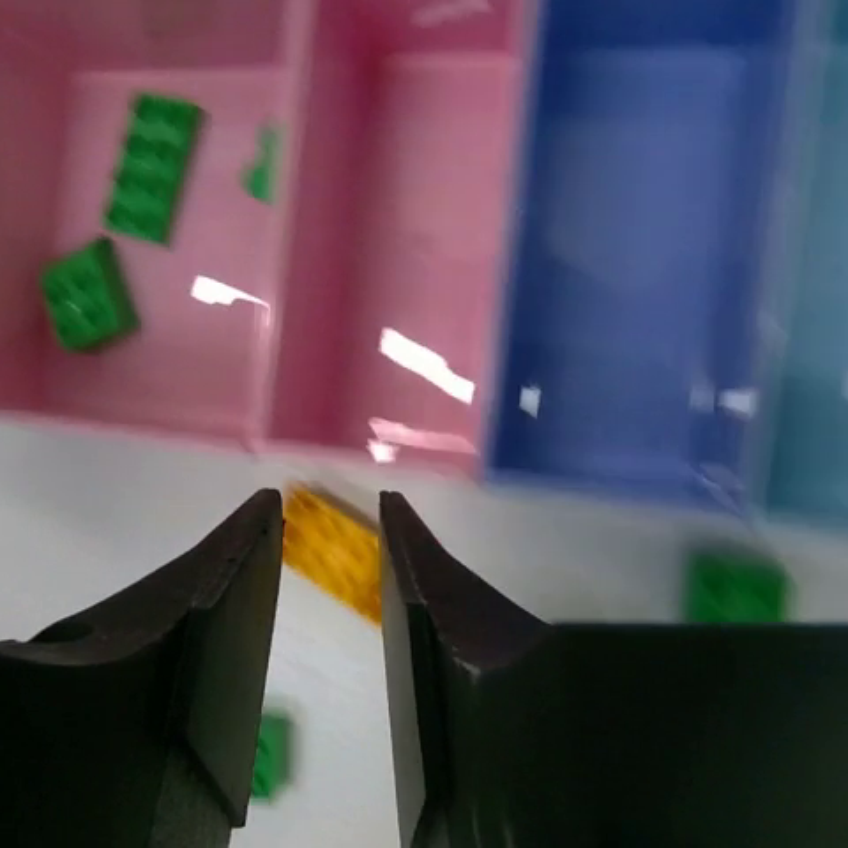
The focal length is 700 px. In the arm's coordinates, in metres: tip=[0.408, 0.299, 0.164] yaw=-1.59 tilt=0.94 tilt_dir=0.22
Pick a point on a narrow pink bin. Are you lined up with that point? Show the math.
Narrow pink bin: pixel (317, 318)
Where the gripper would land if lowered vertically: (447, 478)
Offset right in the picture ≈ -0.042 m
Offset up in the picture ≈ 0.060 m
Picture right, in the arm's axes = (cos(yaw), sin(yaw)) = (cos(-1.59), sin(-1.59)) = (-0.019, -1.000)
Picture up, in the arm's axes = (-sin(yaw), cos(yaw)) = (1.000, -0.019)
Move = offset right · picture right + offset up · picture up = -0.042 · (-0.019, -1.000) + 0.060 · (1.000, -0.019) = (0.061, 0.041) m
New position = tip + move = (0.408, 0.299) + (0.061, 0.041) = (0.469, 0.340) m
Length of the move = √(0.061² + 0.041²) = 0.073 m
Lined up (within 0.02 m)? 0.073 ≥ 0.02, so no
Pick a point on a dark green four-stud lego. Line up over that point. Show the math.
Dark green four-stud lego: pixel (165, 128)
Where the gripper would land if lowered vertically: (447, 478)
Offset right in the picture ≈ -0.122 m
Offset up in the picture ≈ 0.153 m
Picture right, in the arm's axes = (cos(yaw), sin(yaw)) = (cos(-1.59), sin(-1.59)) = (-0.019, -1.000)
Picture up, in the arm's axes = (-sin(yaw), cos(yaw)) = (1.000, -0.019)
Move = offset right · picture right + offset up · picture up = -0.122 · (-0.019, -1.000) + 0.153 · (1.000, -0.019) = (0.155, 0.119) m
New position = tip + move = (0.408, 0.299) + (0.155, 0.119) = (0.563, 0.418) m
Length of the move = √(0.155² + 0.119²) = 0.195 m
Already lined up (within 0.02 m)? 0.195 ≥ 0.02, so no
